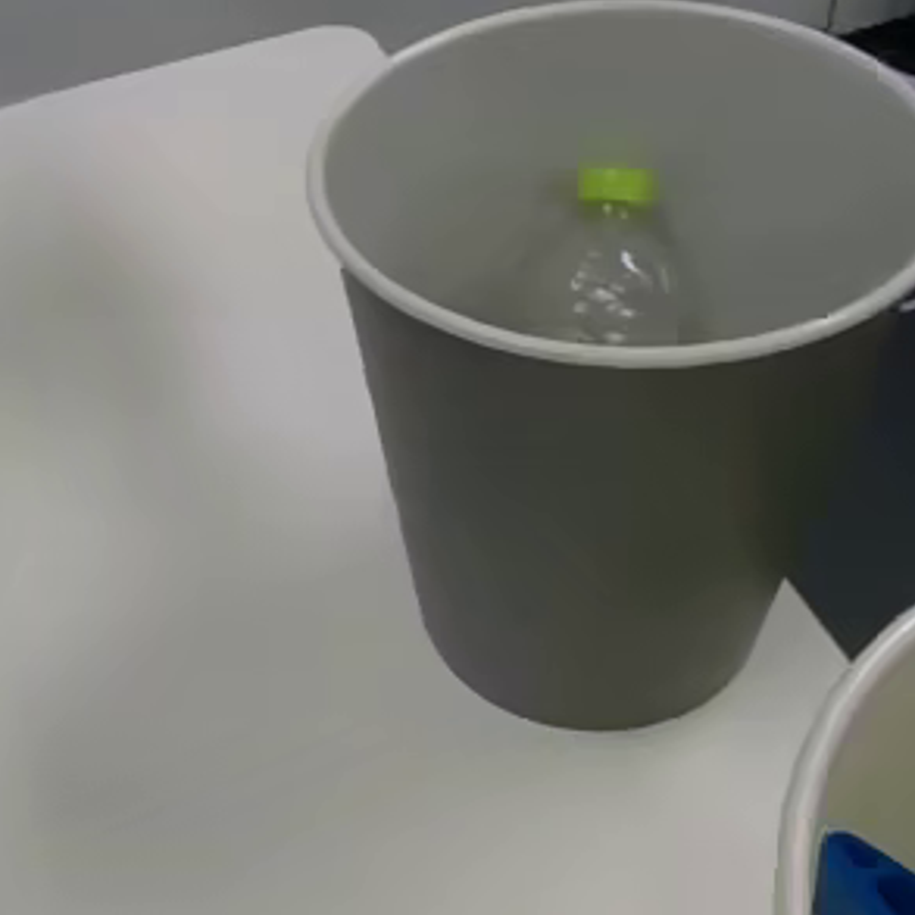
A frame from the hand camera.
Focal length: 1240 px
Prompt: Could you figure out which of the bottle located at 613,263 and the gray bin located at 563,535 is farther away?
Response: The bottle.

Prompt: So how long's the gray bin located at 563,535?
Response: 26.7 cm.

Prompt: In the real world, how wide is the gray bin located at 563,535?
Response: 18.8 cm.

